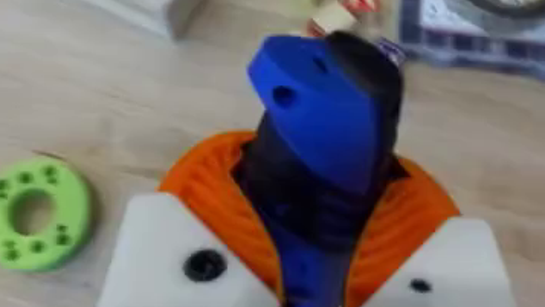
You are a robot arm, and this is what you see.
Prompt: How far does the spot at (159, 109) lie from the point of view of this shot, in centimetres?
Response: 50 centimetres

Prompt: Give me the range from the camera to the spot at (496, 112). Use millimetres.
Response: 499 millimetres

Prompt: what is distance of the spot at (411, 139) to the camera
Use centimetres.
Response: 49 centimetres

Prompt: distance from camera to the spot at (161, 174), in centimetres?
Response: 48 centimetres

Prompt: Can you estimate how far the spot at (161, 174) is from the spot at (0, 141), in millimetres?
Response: 141 millimetres

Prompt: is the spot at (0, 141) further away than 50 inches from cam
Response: No

